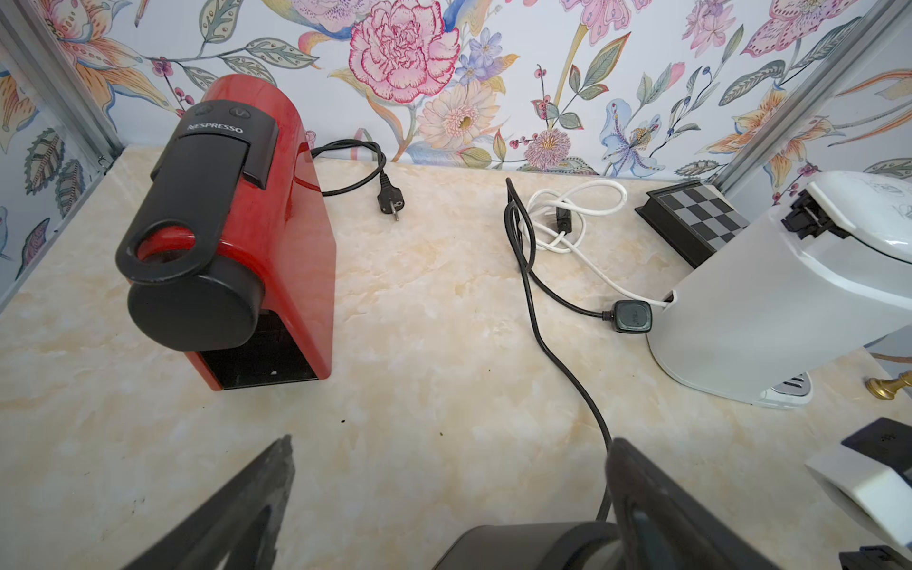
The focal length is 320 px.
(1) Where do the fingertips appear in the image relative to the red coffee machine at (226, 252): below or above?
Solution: The fingertips appear below the red coffee machine at (226, 252) in the image.
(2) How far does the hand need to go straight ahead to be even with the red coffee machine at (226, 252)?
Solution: Looks like 4.0 in.
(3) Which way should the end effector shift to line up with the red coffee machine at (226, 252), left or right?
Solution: The answer is left.
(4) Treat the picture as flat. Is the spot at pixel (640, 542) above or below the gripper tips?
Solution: In the picture, the spot at pixel (640, 542) is below the gripper tips.
